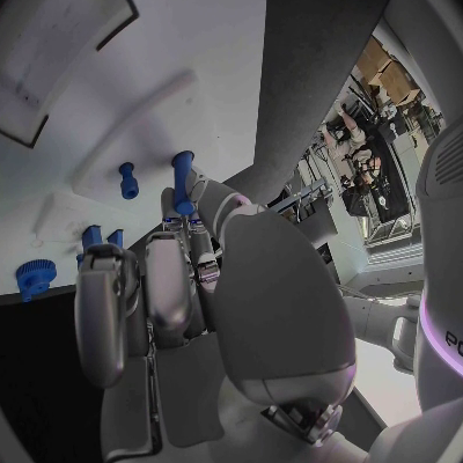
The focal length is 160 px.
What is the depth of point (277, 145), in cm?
22.7
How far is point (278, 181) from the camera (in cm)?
40.5
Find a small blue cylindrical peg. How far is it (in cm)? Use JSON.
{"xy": [130, 188], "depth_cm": 9.4}
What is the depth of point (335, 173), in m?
2.542
